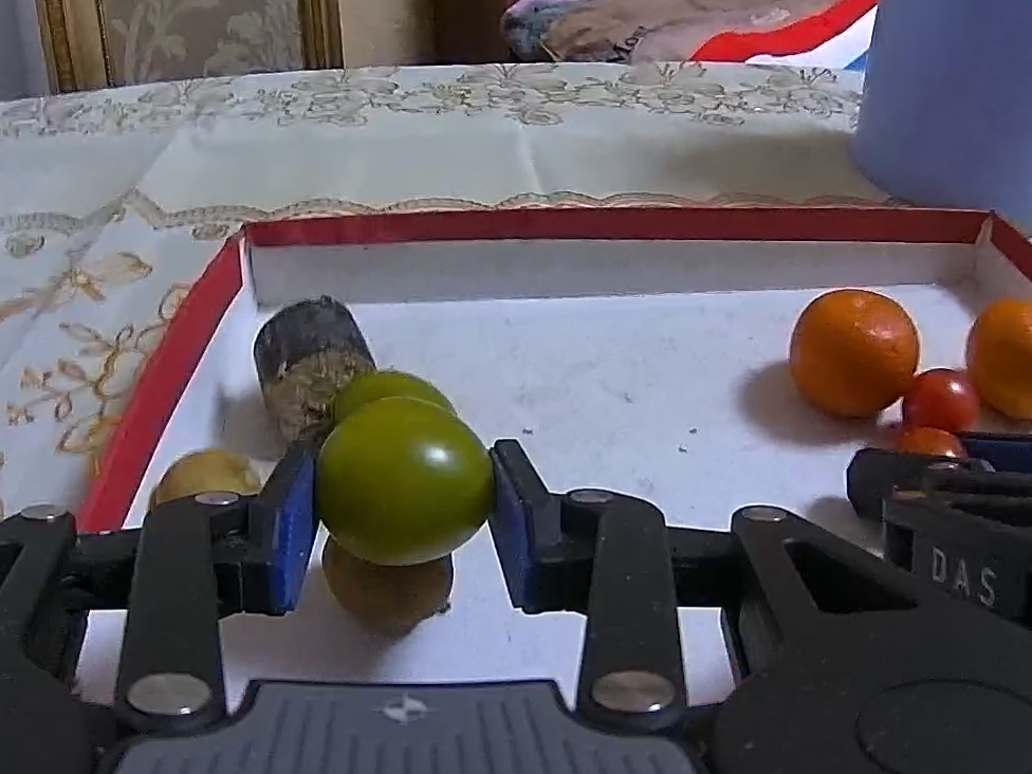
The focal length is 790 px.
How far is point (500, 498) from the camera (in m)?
0.132
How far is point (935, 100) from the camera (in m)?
0.343
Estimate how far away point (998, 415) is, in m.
0.211
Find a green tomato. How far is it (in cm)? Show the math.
Position in the image: (401, 472)
Edge pixels: (404, 398), (404, 565)
Size in pixels = 565 - 398 = 167 px
Real size ≈ 3.1 cm
Depth = focal length · real size / size in pixels = 790 · 3.1 / 167 = 14.7 cm
